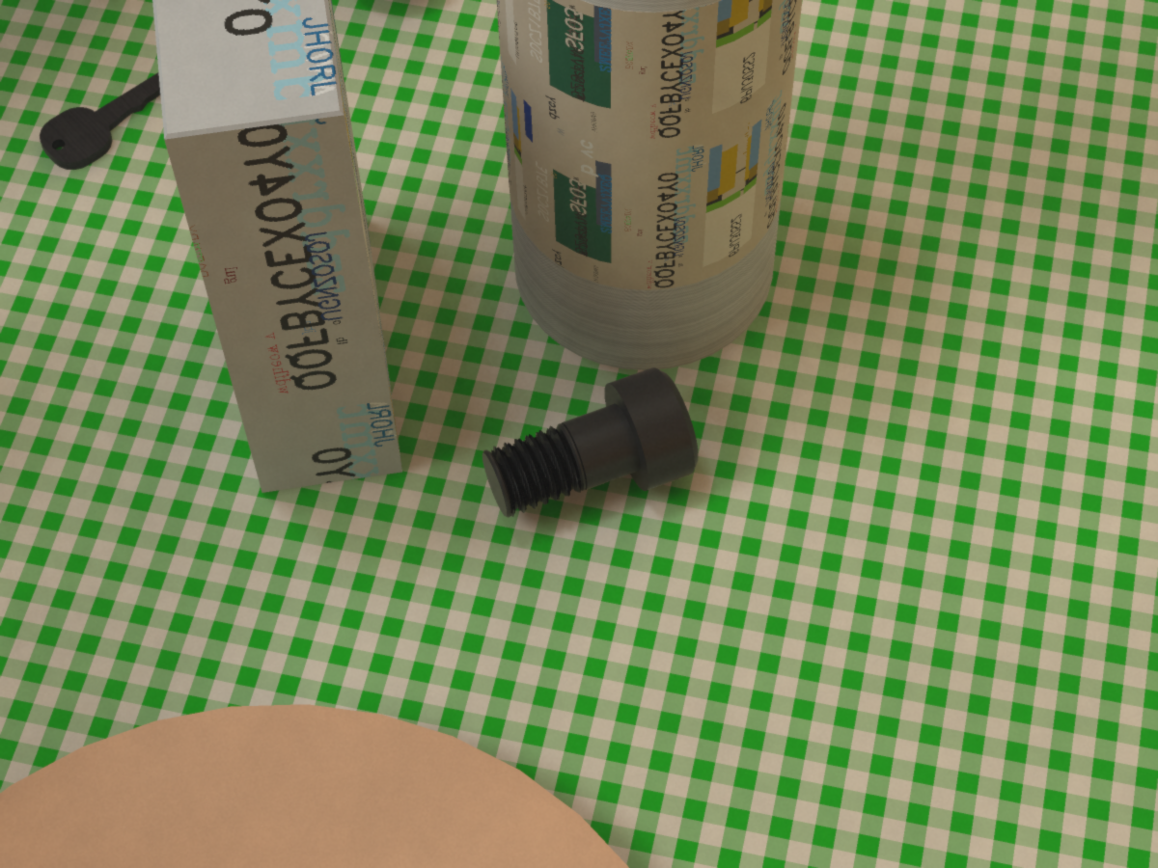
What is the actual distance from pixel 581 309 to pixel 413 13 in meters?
0.143

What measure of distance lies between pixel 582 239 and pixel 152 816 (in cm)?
18.4

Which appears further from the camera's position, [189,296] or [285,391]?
[189,296]

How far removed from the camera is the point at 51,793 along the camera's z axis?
0.551 meters

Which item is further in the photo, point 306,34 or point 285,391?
point 285,391

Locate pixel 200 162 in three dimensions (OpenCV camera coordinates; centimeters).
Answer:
(-8.3, -6.0, 48.6)

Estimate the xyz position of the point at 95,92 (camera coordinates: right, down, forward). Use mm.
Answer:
(-150, -106, 685)

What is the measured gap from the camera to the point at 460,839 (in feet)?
1.789

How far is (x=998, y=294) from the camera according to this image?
2.104 ft

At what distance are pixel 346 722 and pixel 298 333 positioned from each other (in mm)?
99

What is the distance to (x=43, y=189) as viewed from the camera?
666 mm

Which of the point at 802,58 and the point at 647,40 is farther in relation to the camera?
the point at 802,58

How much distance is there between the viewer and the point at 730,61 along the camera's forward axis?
0.523 m

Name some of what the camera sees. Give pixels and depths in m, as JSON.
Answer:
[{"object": "bolt", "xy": [599, 447], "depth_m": 0.588}]

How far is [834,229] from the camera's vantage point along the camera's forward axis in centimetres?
65.4

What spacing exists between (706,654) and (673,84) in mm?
154

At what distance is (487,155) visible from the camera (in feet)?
2.199

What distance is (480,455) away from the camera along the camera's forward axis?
0.615 meters
